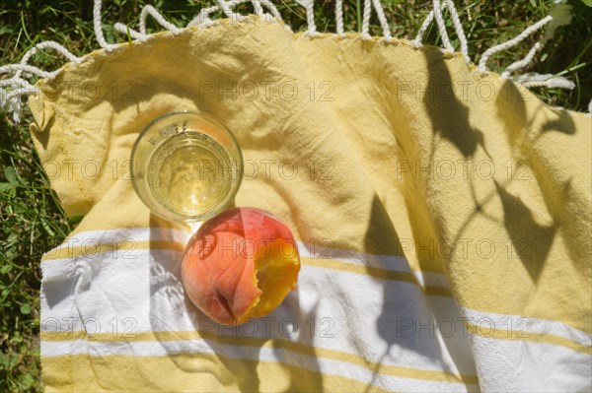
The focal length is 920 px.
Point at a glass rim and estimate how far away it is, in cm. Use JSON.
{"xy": [173, 213], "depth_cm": 58.2}
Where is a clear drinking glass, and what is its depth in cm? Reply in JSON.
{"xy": [186, 166], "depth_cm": 60.3}
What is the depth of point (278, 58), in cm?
57.8
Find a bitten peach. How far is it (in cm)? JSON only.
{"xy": [240, 265], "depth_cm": 55.6}
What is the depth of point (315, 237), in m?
0.598
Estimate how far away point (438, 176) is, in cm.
57.6
